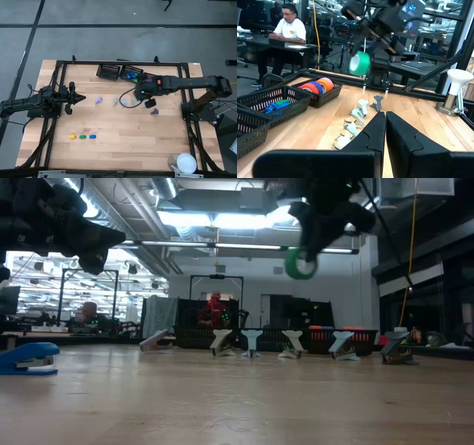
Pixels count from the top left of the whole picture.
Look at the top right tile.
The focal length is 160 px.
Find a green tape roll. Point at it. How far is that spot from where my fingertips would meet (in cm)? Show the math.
Where the fingertips would meet: pixel (384, 118), depth ≈ 11.0 cm
Green tape roll: pixel (359, 64), depth ≈ 39.4 cm
Ahead = object depth − fingertip depth = 39.4 − 11.0 = 28.4 cm
Right of the fingertips ≈ -3.4 cm
Down from the fingertips ≈ -8.3 cm
Straight-line distance = √(ahead² + right² + down²) = √(28.4² + (-3.4)² + (-8.3)²) = 29.8 cm
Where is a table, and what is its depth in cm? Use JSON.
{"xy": [253, 41], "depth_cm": 186.4}
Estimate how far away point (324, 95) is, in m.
0.505
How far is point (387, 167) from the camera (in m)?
0.325
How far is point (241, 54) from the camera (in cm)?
336.4
